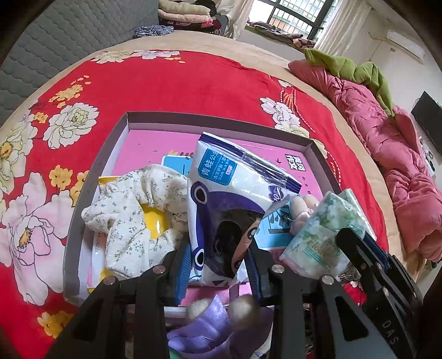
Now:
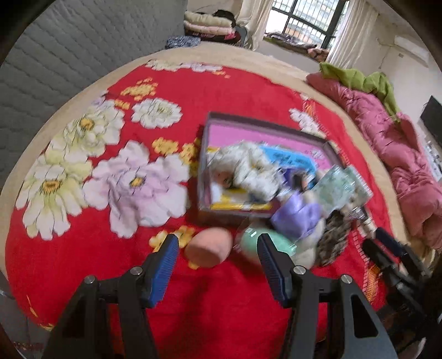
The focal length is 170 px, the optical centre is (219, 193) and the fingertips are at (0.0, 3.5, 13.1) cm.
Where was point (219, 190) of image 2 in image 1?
[100, 263]
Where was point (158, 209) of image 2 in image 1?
[38, 282]
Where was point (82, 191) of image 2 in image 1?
out of view
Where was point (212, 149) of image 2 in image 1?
[107, 180]
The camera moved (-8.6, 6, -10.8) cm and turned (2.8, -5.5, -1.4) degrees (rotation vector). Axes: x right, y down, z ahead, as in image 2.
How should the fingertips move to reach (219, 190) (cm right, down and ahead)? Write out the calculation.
Match in image 1: (100, 263)
Lens distortion: too large to triangulate
Depth by eye ≈ 21.6 cm
Right of the camera = (x − centre x) × depth / focal length = (219 − 219) × 21.6 / 170 = 0.0 cm
Down from the camera = (y − centre y) × depth / focal length = (190 − 193) × 21.6 / 170 = -0.4 cm
Offset = (right, down, depth) − fingertips = (0.0, -0.4, 21.6) − (0.0, 3.5, 13.1) = (0.0, -3.9, 8.5) cm
Between the fingers? no
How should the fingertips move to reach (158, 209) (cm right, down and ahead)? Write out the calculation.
Match in image 1: (38, 282)
Lens distortion: too large to triangulate
Depth by eye ≈ 18.2 cm
Right of the camera ≈ -6.8 cm
Down from the camera ≈ 1.8 cm
Offset = (right, down, depth) − fingertips = (-6.8, 1.8, 18.2) − (0.0, 3.5, 13.1) = (-6.8, -1.7, 5.1) cm
Between the fingers? no
